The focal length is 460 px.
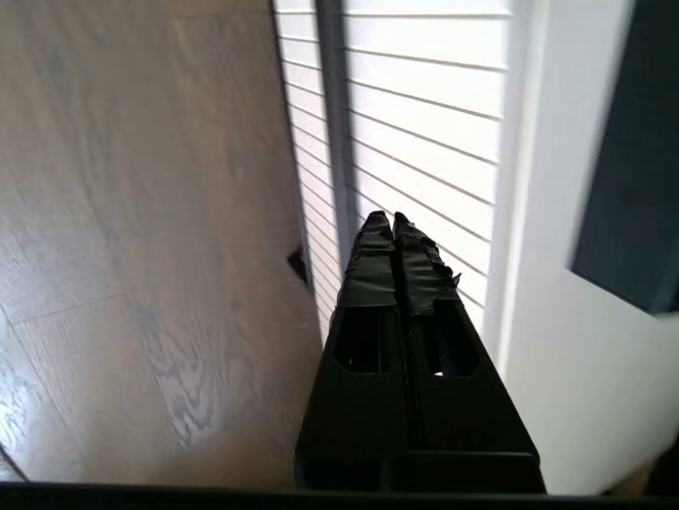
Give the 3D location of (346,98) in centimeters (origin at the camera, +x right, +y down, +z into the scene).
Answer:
(0.5, -11.4, 33.3)

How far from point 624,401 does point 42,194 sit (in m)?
0.631

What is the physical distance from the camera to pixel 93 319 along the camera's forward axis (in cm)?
59.2

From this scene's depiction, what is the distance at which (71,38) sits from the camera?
0.468m

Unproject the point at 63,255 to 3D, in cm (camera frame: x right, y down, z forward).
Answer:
(-33.0, 0.1, 54.6)

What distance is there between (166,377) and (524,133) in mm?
624

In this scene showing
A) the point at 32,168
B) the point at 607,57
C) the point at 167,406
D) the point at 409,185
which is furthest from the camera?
the point at 167,406

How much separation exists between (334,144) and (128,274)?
37.4 cm

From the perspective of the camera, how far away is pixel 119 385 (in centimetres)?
64.7

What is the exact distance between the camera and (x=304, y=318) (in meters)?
0.745

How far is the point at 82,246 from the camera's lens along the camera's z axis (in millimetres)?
552

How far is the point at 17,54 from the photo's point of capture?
45.5 centimetres

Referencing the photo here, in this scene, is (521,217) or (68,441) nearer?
(521,217)

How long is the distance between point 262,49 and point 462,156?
40.0cm

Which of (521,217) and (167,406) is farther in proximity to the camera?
(167,406)

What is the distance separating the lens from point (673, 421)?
1.617ft

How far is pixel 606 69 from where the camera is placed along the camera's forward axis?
0.698 ft

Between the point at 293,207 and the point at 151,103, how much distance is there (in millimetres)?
225

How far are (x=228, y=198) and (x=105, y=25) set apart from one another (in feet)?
0.761

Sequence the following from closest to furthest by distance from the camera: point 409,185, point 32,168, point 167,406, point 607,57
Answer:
point 607,57 < point 409,185 < point 32,168 < point 167,406

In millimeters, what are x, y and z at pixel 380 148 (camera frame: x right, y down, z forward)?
(28, -73, 311)

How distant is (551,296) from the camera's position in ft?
0.902

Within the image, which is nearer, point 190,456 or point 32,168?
point 32,168
